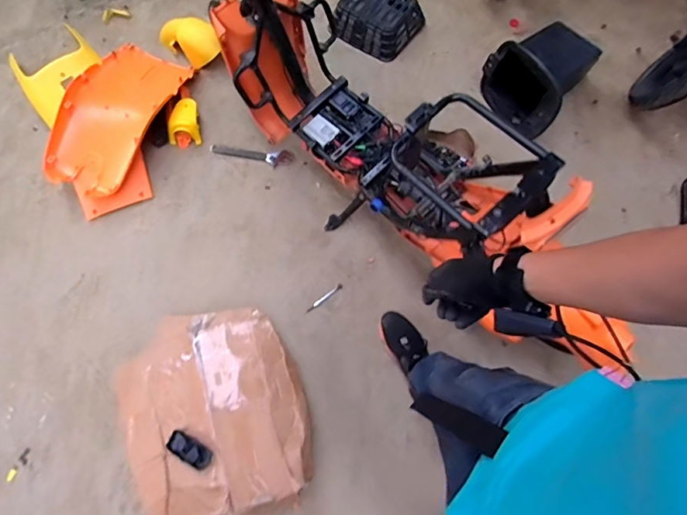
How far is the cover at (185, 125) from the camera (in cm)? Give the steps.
Opposite edges: (180, 99), (186, 146)
Actual span ≈ 17.4 cm
Span in pixels = √((186 - 180)² + (146 - 99)²) = 47 px
Focal length ≈ 460 px
Distance from the camera = focal length · actual span / span in pixels = 460 · 17.4 / 47 = 170.3 cm
